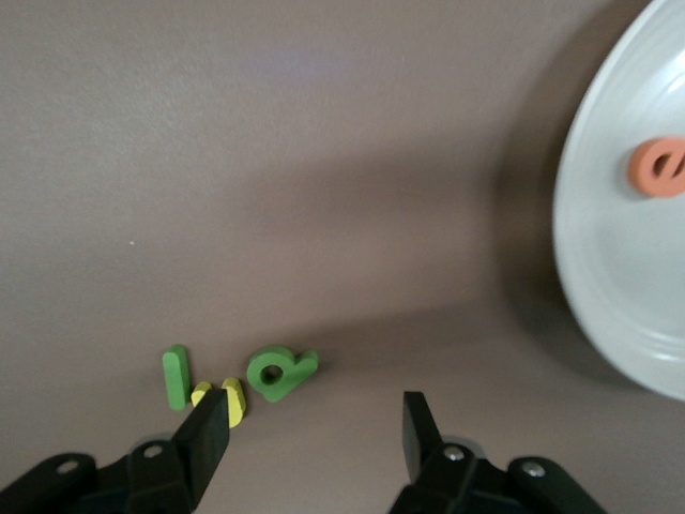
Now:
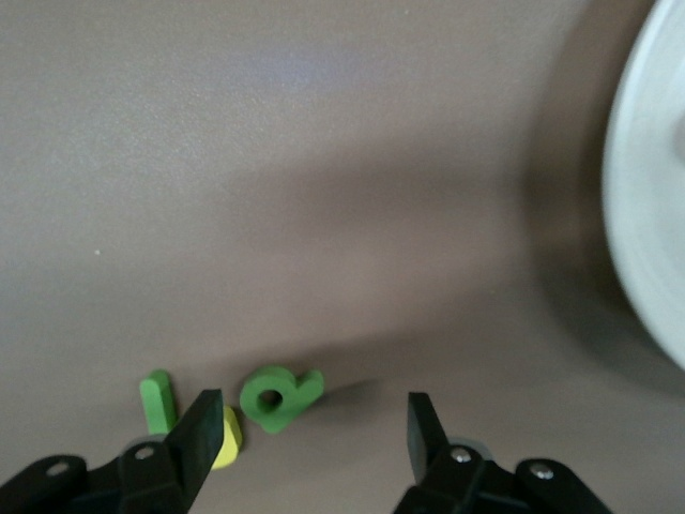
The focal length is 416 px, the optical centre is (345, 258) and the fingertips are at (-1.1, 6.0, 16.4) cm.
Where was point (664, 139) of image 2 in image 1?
[610, 157]
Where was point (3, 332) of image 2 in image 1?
[47, 306]
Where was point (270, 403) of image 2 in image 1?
[272, 376]
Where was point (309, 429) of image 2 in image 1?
[305, 399]
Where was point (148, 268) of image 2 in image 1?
[174, 258]
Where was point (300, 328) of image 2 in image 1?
[300, 312]
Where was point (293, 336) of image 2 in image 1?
[294, 319]
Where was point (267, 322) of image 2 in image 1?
[272, 307]
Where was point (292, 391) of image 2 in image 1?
[291, 367]
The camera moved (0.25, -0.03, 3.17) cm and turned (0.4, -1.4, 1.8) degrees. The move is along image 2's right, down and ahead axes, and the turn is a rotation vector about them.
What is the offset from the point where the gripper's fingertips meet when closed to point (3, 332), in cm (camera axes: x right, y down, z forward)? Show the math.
Same point in image 1: (47, 306)
Lens distortion: small
With the camera's turn undone = (47, 306) rotated by (-0.4, 1.4, -1.8) degrees = (64, 317)
Disparity in x = 64 - 3 = 61 px
Pixels from centre = 64 - 345 = -281 px
Depth = (focal length · move right - pixels from centre · move ahead) / disparity = (416 · 0.25 - (-281) · 3.17) / 61 = (104 - (-890.77)) / 61 = 994.77 / 61 = 16.3 cm
Right of the camera ≈ -13.6 cm
Down from the camera ≈ 2.9 cm
From the fingertips = (right, down, depth) - fingertips = (-13.6, 2.9, 16.3) - (-1.1, 6.0, 16.4) = (-12.5, -3.1, -0.1) cm
If I closed now, would that point be between the fingertips? no
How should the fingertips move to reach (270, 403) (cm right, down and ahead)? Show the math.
Same point in image 1: (272, 376)
Lens distortion: small
With the camera's turn undone = (272, 376) rotated by (-0.4, 1.4, -1.8) degrees = (286, 381)
Disparity in y = 381 - 403 = -22 px
Pixels from centre = 381 - 258 = 123 px
Depth = (focal length · move down - pixels from centre · move ahead) / disparity = (416 · (-0.03) - 123 · 3.17) / (-22) = (-12.48 - 389.91) / (-22) = -402.39 / (-22) = 18.3 cm
Right of the camera = (x - centre x) · depth / focal length = (270 - 345) · 18.3 / 416 = -3.3 cm
Down from the camera = (y - centre y) · depth / focal length = (403 - 258) · 18.3 / 416 = 6.4 cm
From the fingertips = (right, down, depth) - fingertips = (-3.3, 6.4, 18.3) - (-1.1, 6.0, 16.4) = (-2.2, 0.4, 1.9) cm
If I closed now, would that point be between the fingertips? no
